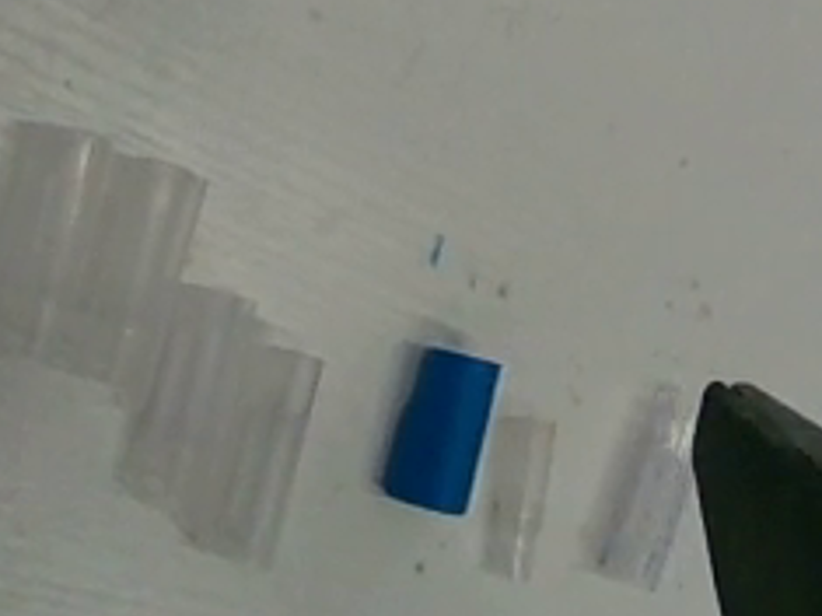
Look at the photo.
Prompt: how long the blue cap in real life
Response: 31 mm.

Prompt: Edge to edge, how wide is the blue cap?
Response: 18 mm.

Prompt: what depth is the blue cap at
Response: 265 mm.

